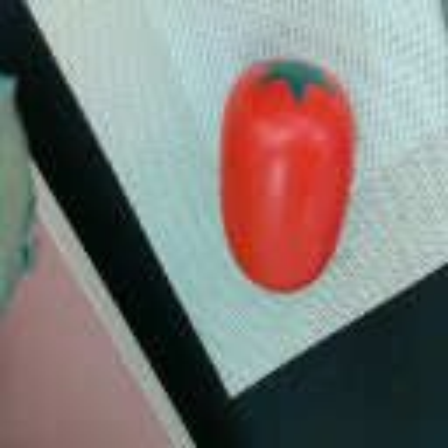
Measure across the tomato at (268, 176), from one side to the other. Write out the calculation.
True span ≈ 4.2 cm
Edge pixels: (222, 176), (351, 176)
Span in the image = 351 - 222 = 129 px
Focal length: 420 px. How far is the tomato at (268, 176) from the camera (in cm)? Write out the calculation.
Depth = focal length * true span / span in the image = 420 * 4.2 / 129 = 13.7 cm
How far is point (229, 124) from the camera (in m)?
0.140
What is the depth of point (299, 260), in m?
0.144
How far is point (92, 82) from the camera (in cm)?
17.0
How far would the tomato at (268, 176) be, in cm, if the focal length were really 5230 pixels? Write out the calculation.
Depth = focal length * true span / span in the image = 5230 * 4.2 / 129 = 170.3 cm
